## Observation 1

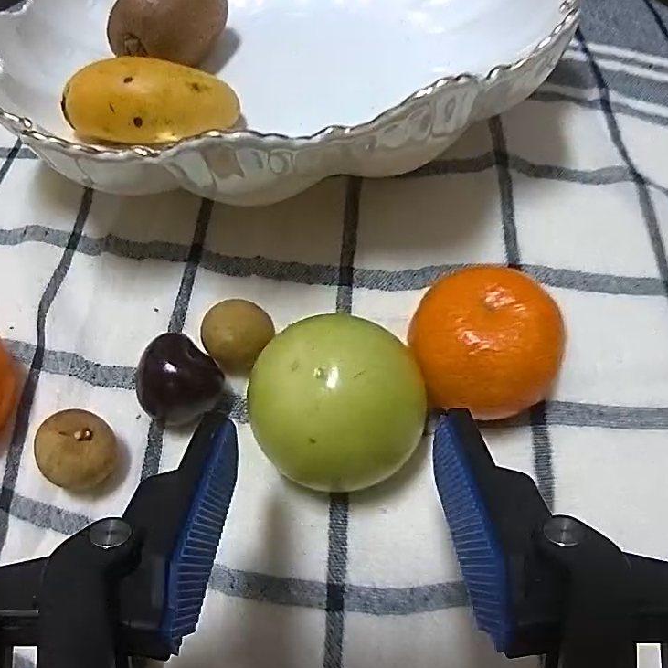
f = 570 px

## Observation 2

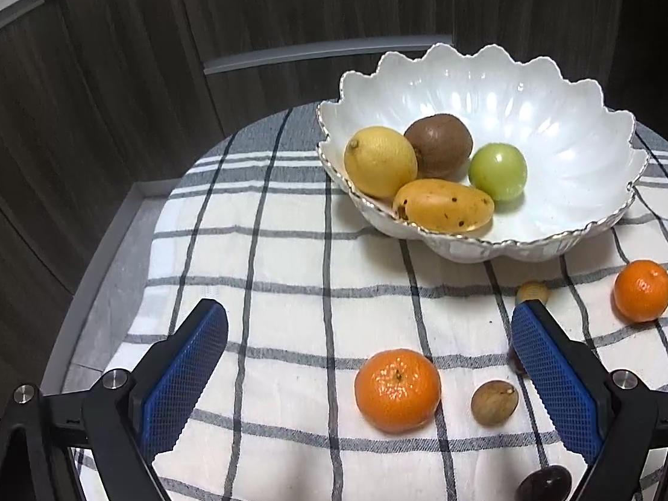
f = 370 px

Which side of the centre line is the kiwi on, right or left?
right
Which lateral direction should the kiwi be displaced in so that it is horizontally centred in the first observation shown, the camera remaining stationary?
right
